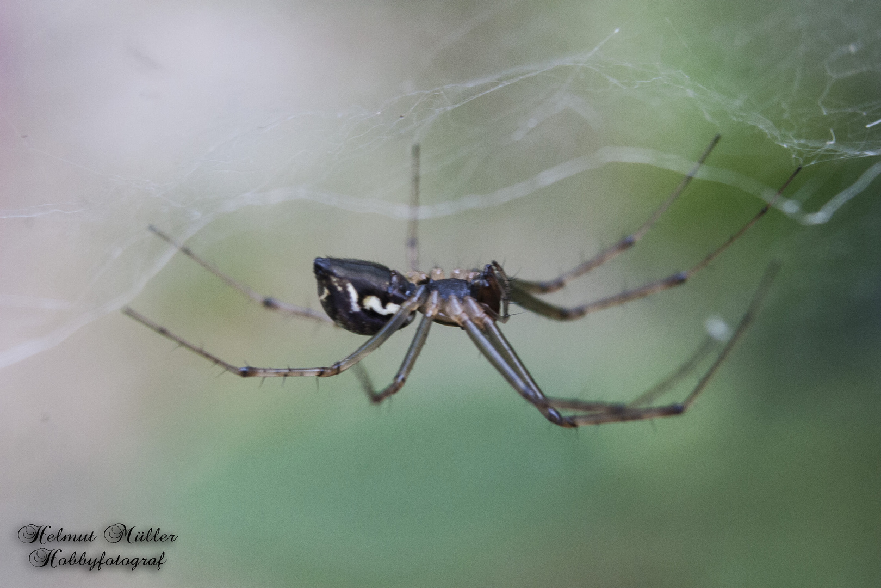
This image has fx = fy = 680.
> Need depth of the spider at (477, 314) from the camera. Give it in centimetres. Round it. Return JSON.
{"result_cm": 2}
